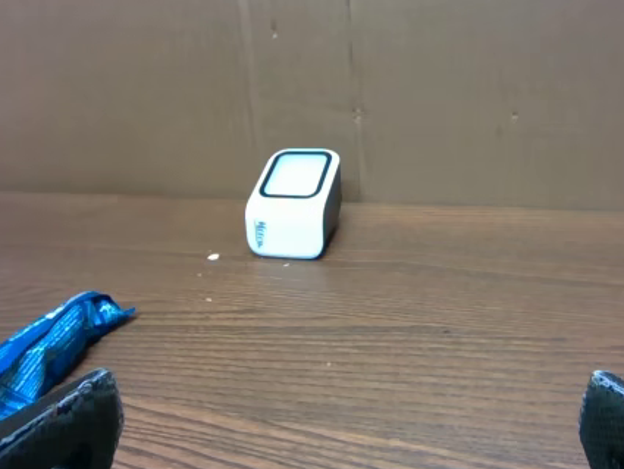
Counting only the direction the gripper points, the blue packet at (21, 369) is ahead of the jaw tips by 0.193 meters.
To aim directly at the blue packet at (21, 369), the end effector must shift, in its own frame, down.
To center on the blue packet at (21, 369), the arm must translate left.
